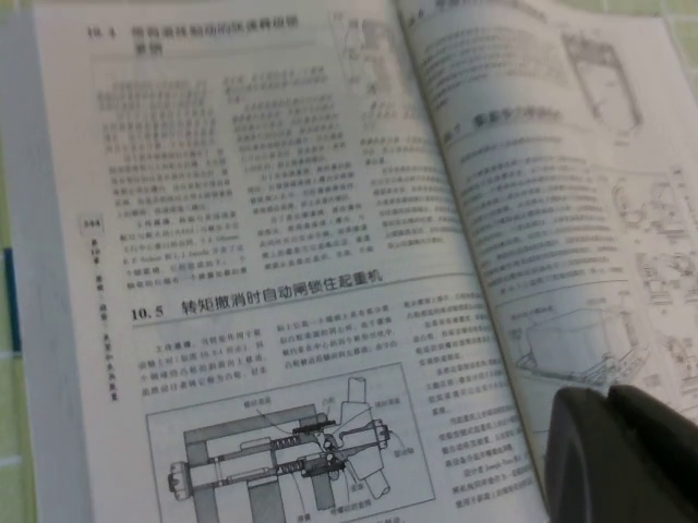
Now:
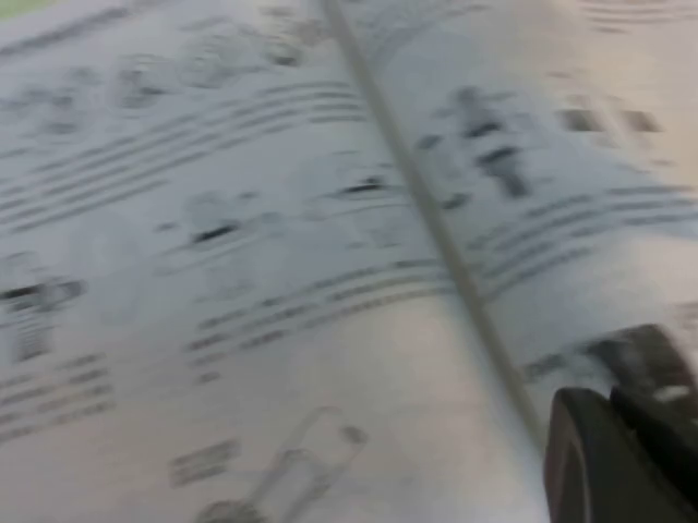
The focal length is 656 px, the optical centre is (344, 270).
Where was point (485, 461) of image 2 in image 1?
[492, 384]
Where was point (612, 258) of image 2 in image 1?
[585, 270]
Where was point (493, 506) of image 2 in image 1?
[495, 410]
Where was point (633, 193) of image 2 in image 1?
[598, 228]
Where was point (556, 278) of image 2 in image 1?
[553, 277]
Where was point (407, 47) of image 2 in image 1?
[458, 80]
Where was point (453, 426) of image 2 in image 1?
[475, 360]
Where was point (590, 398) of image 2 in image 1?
on the gripper
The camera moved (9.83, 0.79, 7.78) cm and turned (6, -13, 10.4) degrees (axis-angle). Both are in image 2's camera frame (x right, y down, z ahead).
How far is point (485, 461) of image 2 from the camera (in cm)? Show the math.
Match in image 1: (492, 384)
Lens distortion: small
Corrected for the turn = (492, 384) rotated by (-6, 13, -10.4) degrees = (693, 423)
Parallax in x = 693 - 485 = 208 px
Pixels from centre = 693 - 344 = 349 px
Depth = (focal length * move right - pixels from centre * move ahead) / parallax = (656 * 9.83 - 349 * 7.78) / 208 = (6448.48 - 2715.22) / 208 = 3733.26 / 208 = 17.9 cm
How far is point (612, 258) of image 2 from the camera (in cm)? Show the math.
Match in image 1: (585, 270)
Lens distortion: small
Corrected for the turn = (585, 270) rotated by (-6, 13, -10.4) degrees = (775, 279)
Parallax in x = 775 - 612 = 163 px
Pixels from centre = 775 - 344 = 431 px
Depth = (focal length * move right - pixels from centre * move ahead) / parallax = (656 * 9.83 - 431 * 7.78) / 163 = (6448.48 - 3353.18) / 163 = 3095.3 / 163 = 19.0 cm
